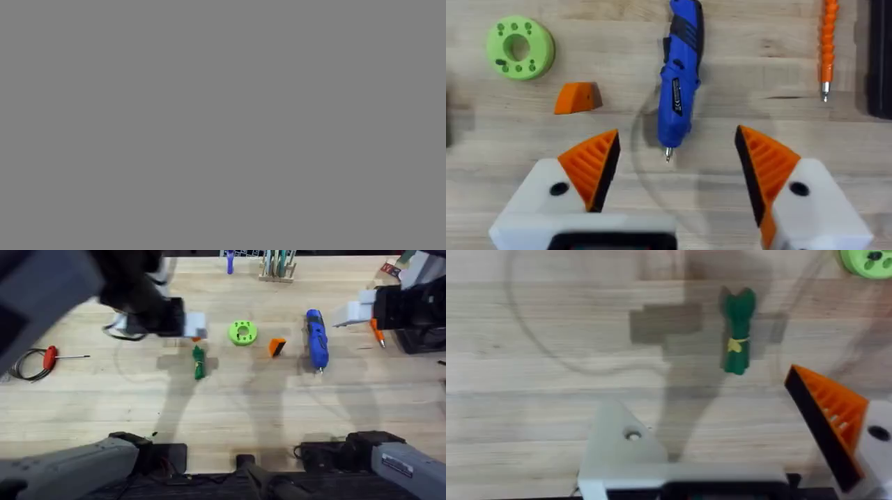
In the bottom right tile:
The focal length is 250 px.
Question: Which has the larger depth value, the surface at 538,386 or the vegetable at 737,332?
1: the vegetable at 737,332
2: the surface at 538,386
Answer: 2: the surface at 538,386

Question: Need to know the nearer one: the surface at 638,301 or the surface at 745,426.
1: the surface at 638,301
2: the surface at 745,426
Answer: 1: the surface at 638,301

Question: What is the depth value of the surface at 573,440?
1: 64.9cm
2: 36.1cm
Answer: 2: 36.1cm

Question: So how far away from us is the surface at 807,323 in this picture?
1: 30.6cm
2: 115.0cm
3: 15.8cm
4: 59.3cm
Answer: 1: 30.6cm

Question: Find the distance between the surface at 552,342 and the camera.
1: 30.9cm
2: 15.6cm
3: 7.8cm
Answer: 1: 30.9cm

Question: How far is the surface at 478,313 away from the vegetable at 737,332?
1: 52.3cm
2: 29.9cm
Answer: 2: 29.9cm

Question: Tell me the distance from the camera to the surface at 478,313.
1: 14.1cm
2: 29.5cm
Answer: 2: 29.5cm

